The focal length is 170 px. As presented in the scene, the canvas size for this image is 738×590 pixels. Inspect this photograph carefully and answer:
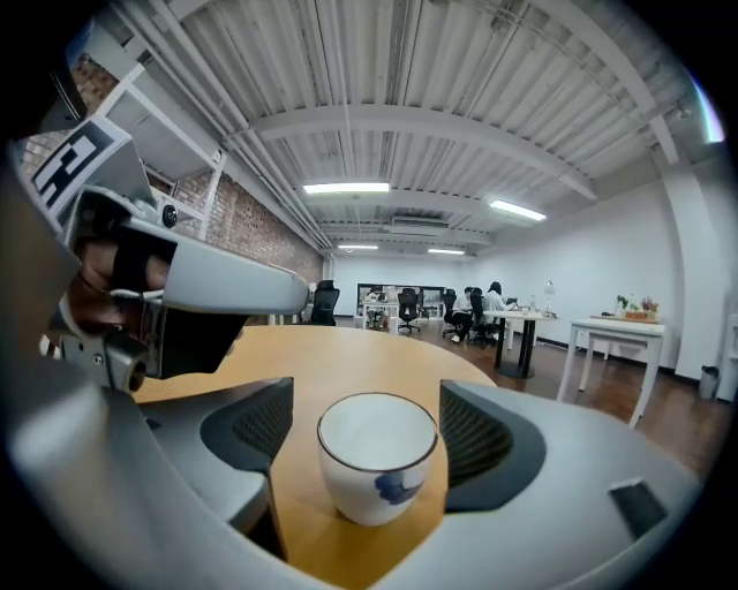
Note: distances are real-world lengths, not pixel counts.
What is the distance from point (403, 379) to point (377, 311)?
3924 millimetres

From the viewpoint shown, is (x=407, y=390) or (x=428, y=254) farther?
(x=428, y=254)

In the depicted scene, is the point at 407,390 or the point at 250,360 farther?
the point at 250,360

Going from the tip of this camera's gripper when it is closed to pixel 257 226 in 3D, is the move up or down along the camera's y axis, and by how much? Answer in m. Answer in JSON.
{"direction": "up", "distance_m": 1.071}

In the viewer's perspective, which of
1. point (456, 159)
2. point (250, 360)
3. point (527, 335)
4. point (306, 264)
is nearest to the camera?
point (250, 360)

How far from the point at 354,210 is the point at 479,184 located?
2457 millimetres

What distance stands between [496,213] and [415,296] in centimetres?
236.6

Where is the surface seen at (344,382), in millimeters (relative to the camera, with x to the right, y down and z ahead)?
(-57, 201, 377)

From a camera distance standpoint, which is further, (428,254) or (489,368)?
(428,254)

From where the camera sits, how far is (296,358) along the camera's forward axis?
0.478 m

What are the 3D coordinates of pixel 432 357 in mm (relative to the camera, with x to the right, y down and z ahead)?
(202, 198, 514)

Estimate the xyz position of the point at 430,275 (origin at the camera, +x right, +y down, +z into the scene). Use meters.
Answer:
(1.607, -0.501, 4.367)

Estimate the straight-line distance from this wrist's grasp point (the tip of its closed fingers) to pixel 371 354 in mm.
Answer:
460

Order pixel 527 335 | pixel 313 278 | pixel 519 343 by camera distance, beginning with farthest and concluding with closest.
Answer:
pixel 313 278 → pixel 519 343 → pixel 527 335

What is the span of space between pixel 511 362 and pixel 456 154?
108.83 inches

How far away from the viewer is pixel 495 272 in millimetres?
3755

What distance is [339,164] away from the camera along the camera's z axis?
84.60 inches

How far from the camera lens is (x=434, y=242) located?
4.295 metres

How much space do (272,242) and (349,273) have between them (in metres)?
2.215

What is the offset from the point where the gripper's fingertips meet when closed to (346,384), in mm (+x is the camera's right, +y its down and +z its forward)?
(-43, 149, 260)

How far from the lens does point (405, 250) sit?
4534 mm

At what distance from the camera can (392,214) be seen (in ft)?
12.051

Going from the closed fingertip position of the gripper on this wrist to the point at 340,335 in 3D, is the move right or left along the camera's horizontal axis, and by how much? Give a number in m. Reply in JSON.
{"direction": "left", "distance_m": 0.112}

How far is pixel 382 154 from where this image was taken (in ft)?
6.411

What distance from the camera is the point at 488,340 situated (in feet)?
8.609

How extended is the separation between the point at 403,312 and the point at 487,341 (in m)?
1.790

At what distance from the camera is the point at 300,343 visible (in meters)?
0.602
